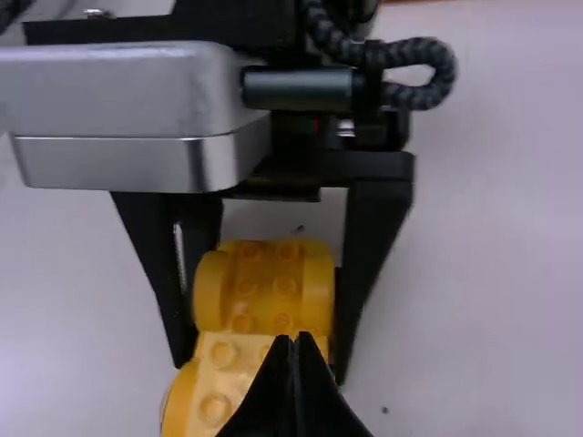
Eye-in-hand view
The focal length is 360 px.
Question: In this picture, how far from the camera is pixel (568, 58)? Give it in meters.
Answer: 0.253 m

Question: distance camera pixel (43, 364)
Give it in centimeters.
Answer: 16.3 cm

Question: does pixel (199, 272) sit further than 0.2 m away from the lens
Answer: no

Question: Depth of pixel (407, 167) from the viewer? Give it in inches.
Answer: 4.3 in

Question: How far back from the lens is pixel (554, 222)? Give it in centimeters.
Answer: 17.9 cm

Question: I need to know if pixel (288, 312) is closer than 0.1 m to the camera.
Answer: no

